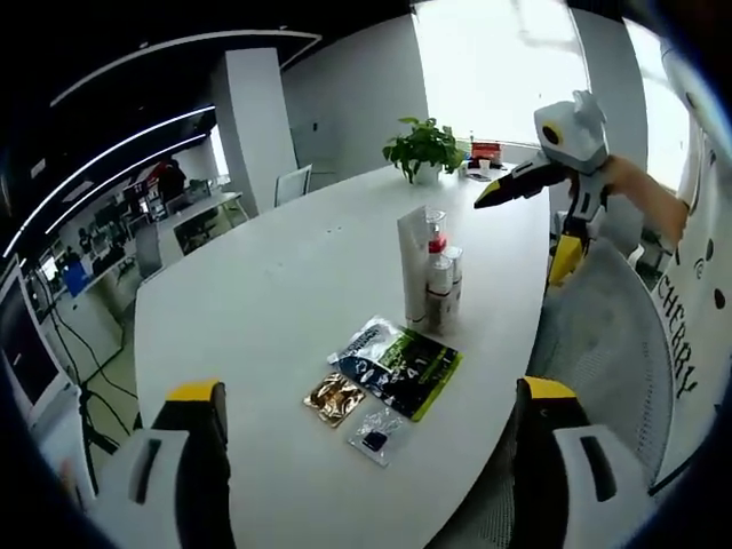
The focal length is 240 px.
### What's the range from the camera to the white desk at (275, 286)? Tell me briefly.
The camera is 0.52 m from the white desk at (275, 286).

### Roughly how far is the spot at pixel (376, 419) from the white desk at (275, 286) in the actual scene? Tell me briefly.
Just about 0.38 m.

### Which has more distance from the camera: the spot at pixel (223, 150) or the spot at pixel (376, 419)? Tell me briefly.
That would be the spot at pixel (223, 150).

